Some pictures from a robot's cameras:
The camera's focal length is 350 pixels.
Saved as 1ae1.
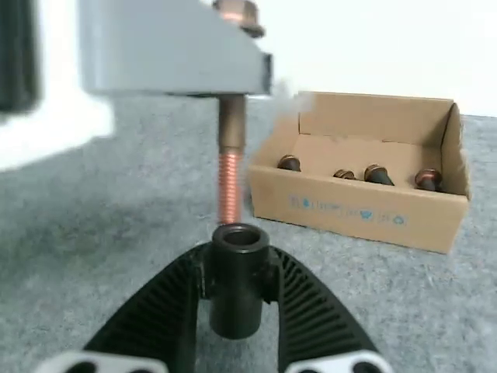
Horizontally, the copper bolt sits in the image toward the right.
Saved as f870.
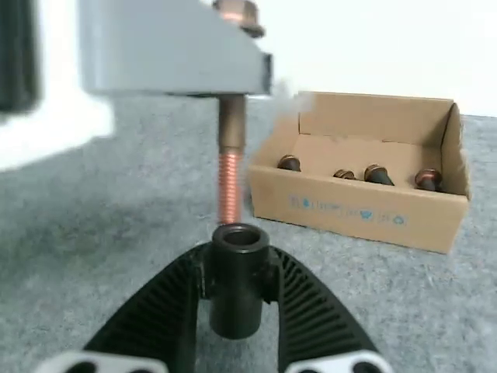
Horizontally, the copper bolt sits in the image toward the right.
